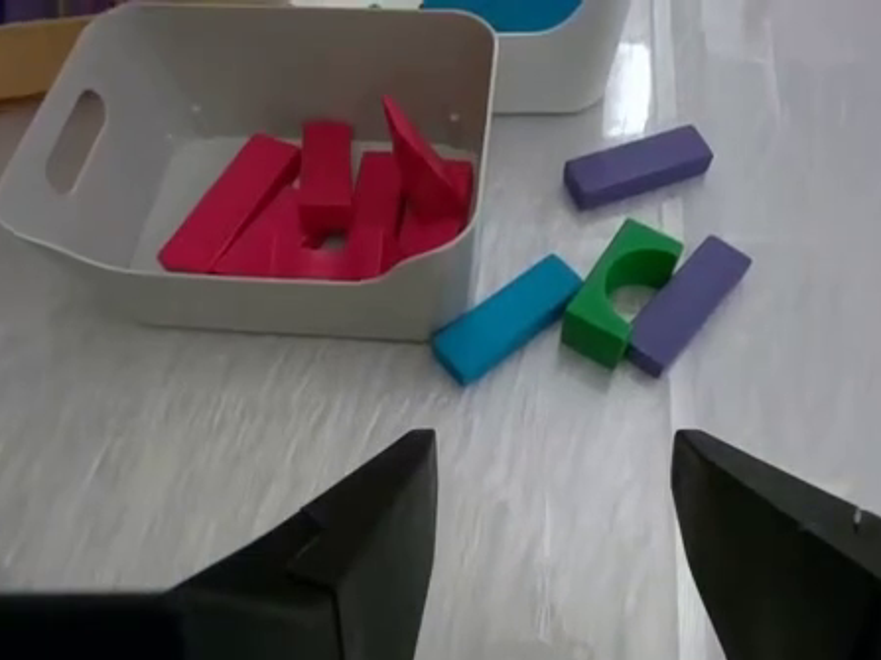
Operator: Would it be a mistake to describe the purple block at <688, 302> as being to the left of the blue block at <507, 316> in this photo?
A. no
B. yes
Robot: B.
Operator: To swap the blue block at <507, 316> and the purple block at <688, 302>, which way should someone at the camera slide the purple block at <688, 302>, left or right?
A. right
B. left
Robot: B.
